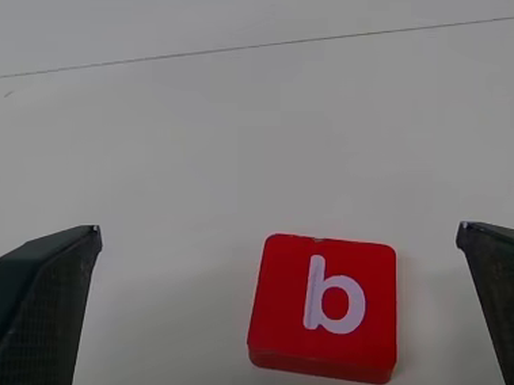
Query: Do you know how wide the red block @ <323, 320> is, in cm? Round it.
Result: 3cm
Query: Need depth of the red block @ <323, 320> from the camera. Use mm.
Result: I'd estimate 121mm.
